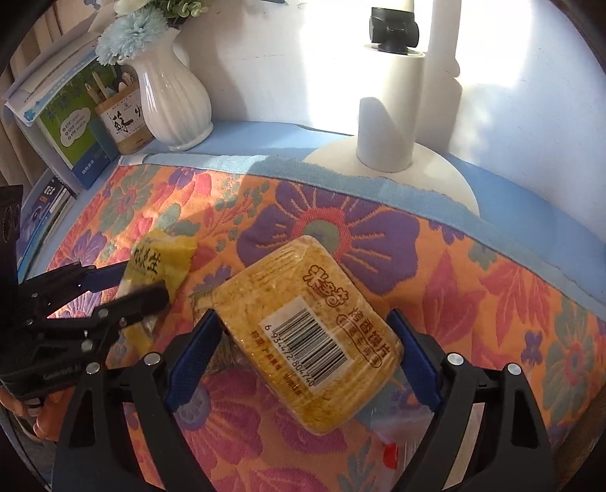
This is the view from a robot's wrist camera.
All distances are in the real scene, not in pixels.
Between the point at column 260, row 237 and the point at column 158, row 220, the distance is 11 cm.
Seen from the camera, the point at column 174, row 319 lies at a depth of 14 cm.
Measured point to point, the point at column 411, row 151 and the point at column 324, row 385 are 18 cm apart.
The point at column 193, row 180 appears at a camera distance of 21 cm.
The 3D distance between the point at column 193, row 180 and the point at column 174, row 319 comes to 14 cm.
